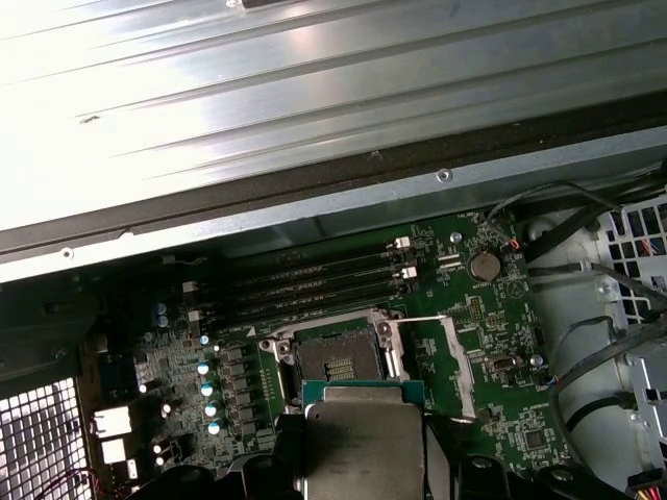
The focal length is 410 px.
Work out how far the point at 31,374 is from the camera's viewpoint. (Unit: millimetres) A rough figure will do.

Approximately 223 millimeters

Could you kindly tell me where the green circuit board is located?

Inside a metal computer case.

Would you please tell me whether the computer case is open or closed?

It is open.

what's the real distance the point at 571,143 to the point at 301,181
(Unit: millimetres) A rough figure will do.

Approximately 95 millimeters

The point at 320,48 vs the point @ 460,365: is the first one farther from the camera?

Yep

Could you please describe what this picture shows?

A gripper holds a computer processor above the socket of a green motherboard inside a metal computer case.

